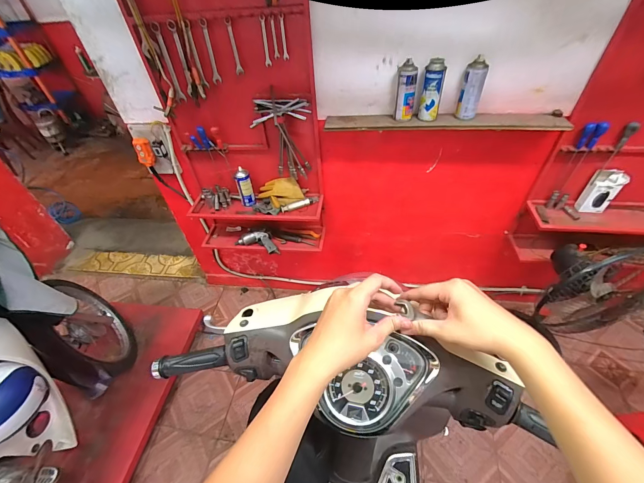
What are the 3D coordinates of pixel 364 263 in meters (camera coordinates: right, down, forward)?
(0.219, 0.114, 1.622)

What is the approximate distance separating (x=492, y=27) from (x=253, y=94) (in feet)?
2.521

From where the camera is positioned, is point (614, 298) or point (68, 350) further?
point (68, 350)

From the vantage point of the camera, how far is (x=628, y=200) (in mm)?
1229

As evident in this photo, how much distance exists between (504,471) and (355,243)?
114.2 cm

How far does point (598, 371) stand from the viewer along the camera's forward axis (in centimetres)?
146.5

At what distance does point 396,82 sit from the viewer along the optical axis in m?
1.035

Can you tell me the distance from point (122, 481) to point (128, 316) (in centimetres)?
80.7

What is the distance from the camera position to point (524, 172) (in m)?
1.224

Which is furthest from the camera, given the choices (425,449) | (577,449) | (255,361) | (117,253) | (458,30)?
(117,253)

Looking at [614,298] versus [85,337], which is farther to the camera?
[85,337]

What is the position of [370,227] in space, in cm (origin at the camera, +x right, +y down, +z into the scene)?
(23.5, -6.5, 151.8)

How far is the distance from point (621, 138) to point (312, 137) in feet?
3.477

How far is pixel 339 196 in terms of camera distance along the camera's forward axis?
1412mm

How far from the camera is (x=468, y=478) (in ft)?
3.967

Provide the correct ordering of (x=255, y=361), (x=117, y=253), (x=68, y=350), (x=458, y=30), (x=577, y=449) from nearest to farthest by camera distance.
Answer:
(x=577, y=449), (x=255, y=361), (x=458, y=30), (x=68, y=350), (x=117, y=253)

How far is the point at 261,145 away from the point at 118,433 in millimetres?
1342

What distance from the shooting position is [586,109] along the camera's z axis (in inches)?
40.49

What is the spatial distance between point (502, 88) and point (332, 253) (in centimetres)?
97.9

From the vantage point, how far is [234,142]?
123.4cm

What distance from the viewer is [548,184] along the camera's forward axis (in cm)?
122.1

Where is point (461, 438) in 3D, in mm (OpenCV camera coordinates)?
(588, 833, 1295)

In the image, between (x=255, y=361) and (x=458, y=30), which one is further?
(x=458, y=30)
